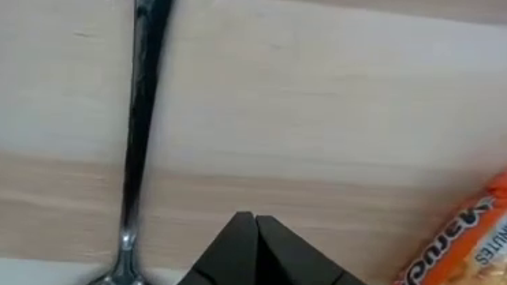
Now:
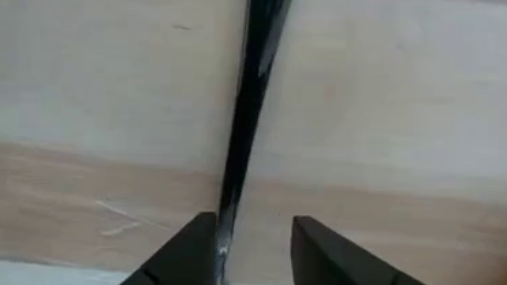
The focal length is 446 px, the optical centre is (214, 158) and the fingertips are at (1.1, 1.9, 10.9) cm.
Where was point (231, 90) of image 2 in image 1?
[127, 91]
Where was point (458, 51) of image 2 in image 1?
[329, 50]
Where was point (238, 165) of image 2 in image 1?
[136, 160]
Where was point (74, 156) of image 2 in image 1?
out of view
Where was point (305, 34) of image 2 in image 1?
[190, 38]
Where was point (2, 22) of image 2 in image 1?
out of view
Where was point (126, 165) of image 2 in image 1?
[41, 160]
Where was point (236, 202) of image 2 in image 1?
[138, 193]
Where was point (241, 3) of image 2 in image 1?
[130, 13]
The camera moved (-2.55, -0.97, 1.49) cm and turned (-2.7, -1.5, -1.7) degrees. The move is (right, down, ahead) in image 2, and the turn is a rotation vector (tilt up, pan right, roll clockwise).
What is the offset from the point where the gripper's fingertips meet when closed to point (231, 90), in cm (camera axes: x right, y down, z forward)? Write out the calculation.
In image 1: (127, 91)
Lens distortion: small
Without the rotation = (127, 91) rotated by (2.7, 1.5, 1.7) degrees = (141, 67)
Shift in x = 141 − 231 = -90 px
Pixels from centre = 141 − 214 = -73 px
Depth = (focal length × move right − pixels from centre × move ahead) / shift = (446 × (-2.55) − (-73) × 1.49) / (-90) = (-1137.3 − (-108.77)) / (-90) = -1028.53 / (-90) = 11.4 cm
Right of the camera = (x − centre x) × depth / focal length = (231 − 214) × 11.4 / 446 = 0.4 cm
Down from the camera = (y − centre y) × depth / focal length = (90 − 158) × 11.4 / 446 = -1.7 cm
Offset = (right, down, depth) − fingertips = (0.4, -1.7, 11.4) − (1.1, 1.9, 10.9) = (-0.7, -3.6, 0.5) cm
Between the fingers? no
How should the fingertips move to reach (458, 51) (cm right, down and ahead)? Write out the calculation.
In image 1: (329, 50)
Lens distortion: small
Without the rotation = (329, 50) rotated by (2.7, 1.5, 1.7) degrees = (347, 30)
Shift in x = 347 − 458 = -111 px
Pixels from centre = 347 − 214 = 133 px
Depth = (focal length × move right − pixels from centre × move ahead) / shift = (446 × (-2.55) − 133 × 1.49) / (-111) = (-1137.3 − 198.17) / (-111) = -1335.47 / (-111) = 12.0 cm
Right of the camera = (x − centre x) × depth / focal length = (458 − 214) × 12.0 / 446 = 6.6 cm
Down from the camera = (y − centre y) × depth / focal length = (51 − 158) × 12.0 / 446 = -2.9 cm
Offset = (right, down, depth) − fingertips = (6.6, -2.9, 12.0) − (1.1, 1.9, 10.9) = (5.5, -4.8, 1.1) cm
Between the fingers? no
